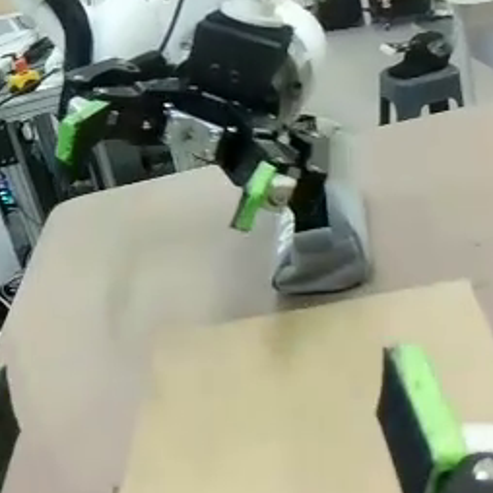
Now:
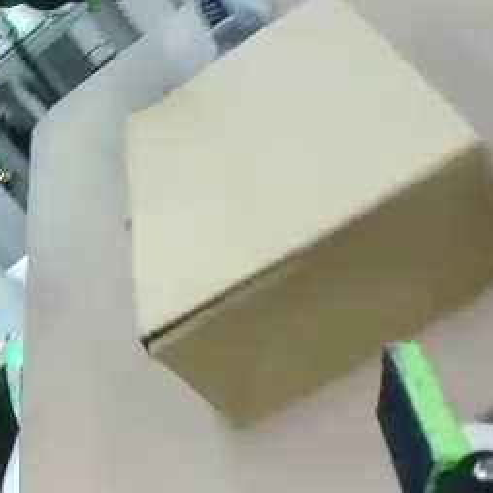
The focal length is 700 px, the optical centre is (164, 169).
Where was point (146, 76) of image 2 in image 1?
[193, 223]
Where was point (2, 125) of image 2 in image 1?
[26, 150]
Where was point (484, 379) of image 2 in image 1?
out of view
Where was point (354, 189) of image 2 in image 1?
out of view
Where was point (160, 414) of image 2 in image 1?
out of view
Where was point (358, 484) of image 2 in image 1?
out of view
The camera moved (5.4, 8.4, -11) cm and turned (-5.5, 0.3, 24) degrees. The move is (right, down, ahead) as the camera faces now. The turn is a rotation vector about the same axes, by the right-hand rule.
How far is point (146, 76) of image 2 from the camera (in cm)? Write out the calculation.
In image 1: (193, 223)
Lens distortion: small
With the camera's turn undone = (193, 223) rotated by (5.5, -0.3, -24) degrees = (195, 142)
Disparity in y = 142 - 76 = 66 px
Pixels from centre = 142 - 169 = -27 px
Depth = (focal length * move down - pixels from centre * move ahead) / disparity = (700 * 8.4 - (-27) * (-11)) / 66 = (5880 - 297) / 66 = 5583 / 66 = 84.6 cm
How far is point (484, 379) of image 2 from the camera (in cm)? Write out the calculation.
In image 1: out of view, so can't triangulate
Estimated depth ≈ 29.3 cm
